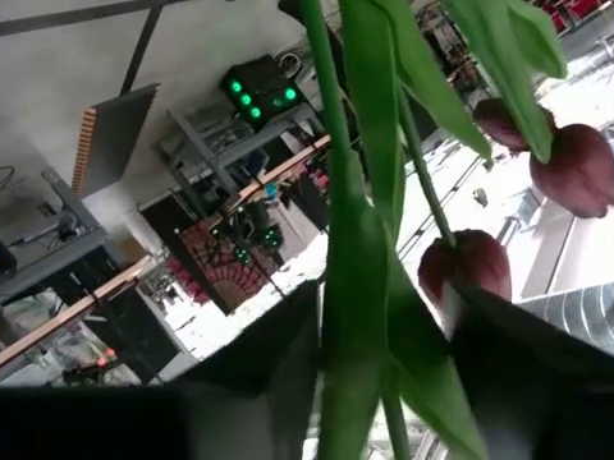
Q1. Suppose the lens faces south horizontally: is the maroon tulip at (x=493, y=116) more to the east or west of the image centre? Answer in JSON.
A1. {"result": "west"}

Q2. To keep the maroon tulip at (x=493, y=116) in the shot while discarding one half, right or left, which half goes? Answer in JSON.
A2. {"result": "left"}

